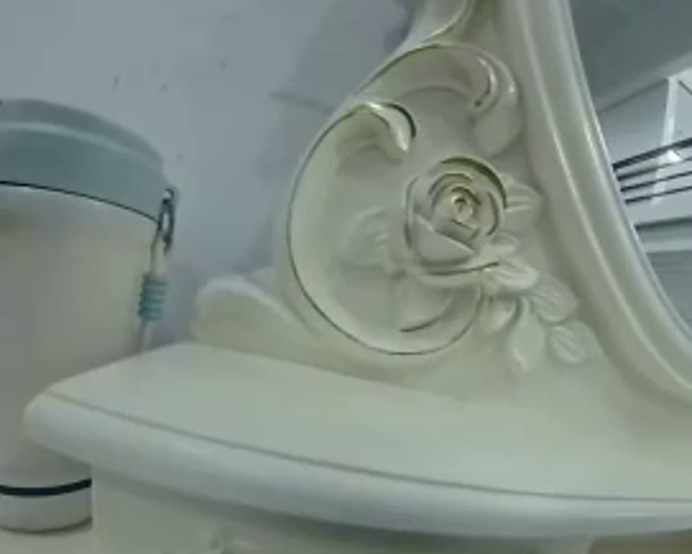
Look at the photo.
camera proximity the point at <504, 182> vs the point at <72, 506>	The point at <72, 506>.
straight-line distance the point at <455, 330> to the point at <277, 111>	0.19 meters.
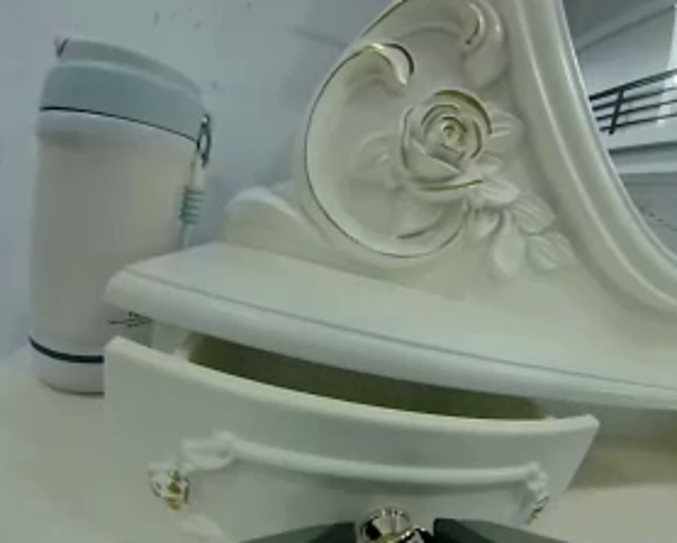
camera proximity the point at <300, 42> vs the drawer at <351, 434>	The drawer at <351, 434>.
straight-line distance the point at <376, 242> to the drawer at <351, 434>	0.16 meters.
